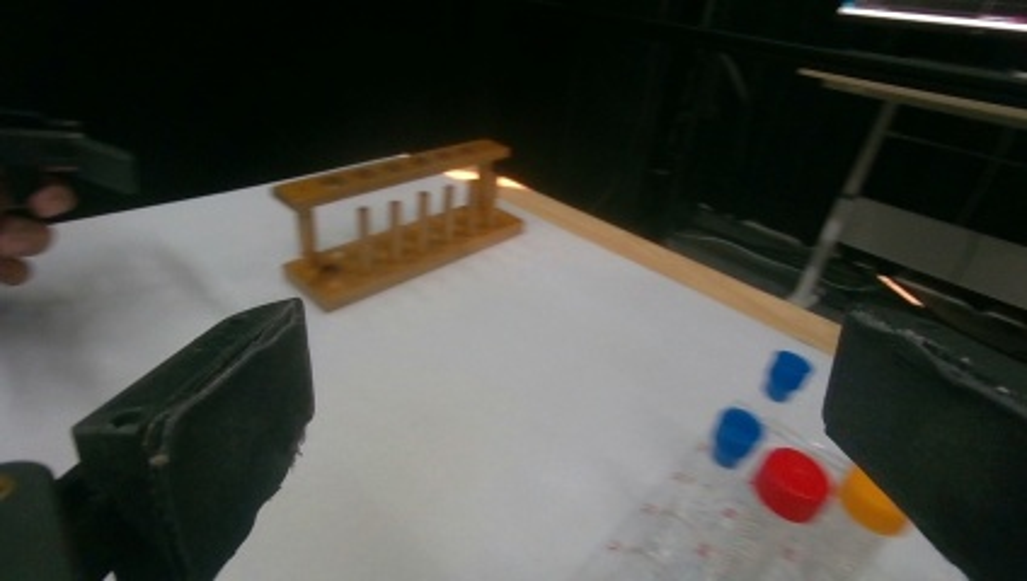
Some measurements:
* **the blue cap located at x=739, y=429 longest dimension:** 2.1 centimeters.
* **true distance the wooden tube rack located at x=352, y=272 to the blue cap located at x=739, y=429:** 34.0 centimeters.
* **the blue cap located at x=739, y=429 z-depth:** 19.0 centimeters.
